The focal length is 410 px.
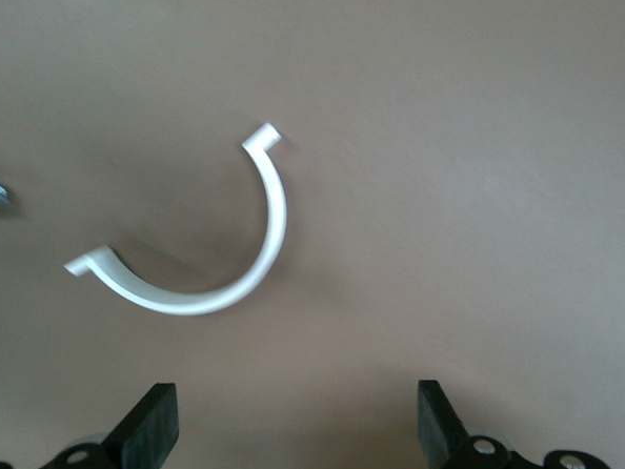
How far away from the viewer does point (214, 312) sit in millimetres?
346

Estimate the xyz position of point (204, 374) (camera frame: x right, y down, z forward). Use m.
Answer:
(-0.094, 0.123, 0.357)

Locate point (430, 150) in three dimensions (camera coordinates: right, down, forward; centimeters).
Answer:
(9.3, -6.5, 31.6)

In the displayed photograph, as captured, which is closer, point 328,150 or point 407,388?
point 328,150

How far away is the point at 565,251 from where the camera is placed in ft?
1.071

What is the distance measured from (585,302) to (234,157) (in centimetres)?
31.4

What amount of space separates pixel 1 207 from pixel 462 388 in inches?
16.29

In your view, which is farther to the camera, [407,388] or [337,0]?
[407,388]

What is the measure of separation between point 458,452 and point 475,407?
291 mm

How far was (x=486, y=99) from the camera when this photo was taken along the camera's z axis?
0.308 metres

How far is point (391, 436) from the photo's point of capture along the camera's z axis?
0.362 metres

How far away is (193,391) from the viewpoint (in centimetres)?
36.1

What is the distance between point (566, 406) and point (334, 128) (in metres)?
0.316

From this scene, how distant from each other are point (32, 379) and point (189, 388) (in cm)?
14.0

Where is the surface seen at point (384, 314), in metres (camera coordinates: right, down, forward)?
(0.061, 0.068, 0.341)

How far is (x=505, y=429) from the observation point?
0.357 m

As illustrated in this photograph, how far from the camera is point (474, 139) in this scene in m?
0.313

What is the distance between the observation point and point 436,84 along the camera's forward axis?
0.307m

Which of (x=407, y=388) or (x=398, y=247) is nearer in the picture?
(x=398, y=247)

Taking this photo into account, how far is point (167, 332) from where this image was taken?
35.1cm

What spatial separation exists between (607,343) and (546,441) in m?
0.104
